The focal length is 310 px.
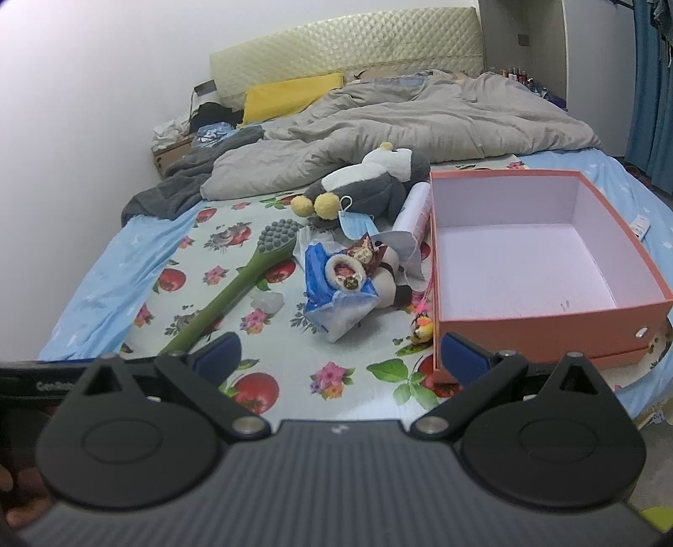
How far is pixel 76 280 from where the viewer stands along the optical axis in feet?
3.736

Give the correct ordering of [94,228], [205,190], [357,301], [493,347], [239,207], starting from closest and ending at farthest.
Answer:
[493,347] → [357,301] → [239,207] → [205,190] → [94,228]

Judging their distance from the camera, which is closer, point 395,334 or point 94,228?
point 395,334

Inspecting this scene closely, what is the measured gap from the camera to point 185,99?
194.2 centimetres

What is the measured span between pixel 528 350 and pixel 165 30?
2.662m

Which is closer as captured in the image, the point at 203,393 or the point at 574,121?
the point at 203,393

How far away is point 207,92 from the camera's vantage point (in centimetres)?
192.0

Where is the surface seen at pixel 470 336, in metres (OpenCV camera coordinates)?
(0.130, 0.077, 0.287)

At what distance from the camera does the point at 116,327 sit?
21.20 inches

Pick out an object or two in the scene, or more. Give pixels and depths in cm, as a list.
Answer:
- small plush doll (387,269): 47.3 cm
- rumpled grey duvet (420,122): 82.8 cm
- long green brush (236,286): 55.4 cm
- blue tissue pack (332,286): 43.3 cm
- open pink box (525,252): 49.5 cm
- blue face mask (353,221): 56.3 cm

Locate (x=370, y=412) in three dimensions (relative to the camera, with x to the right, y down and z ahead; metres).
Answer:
(0.036, 0.184, 0.344)

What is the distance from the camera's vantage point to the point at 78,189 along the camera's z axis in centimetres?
116.1

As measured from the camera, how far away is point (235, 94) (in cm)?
187.5

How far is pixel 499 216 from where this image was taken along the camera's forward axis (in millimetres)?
557

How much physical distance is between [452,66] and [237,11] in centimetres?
153.1

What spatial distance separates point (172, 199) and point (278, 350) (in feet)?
2.546

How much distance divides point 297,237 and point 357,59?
1.713 meters

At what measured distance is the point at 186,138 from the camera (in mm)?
1757
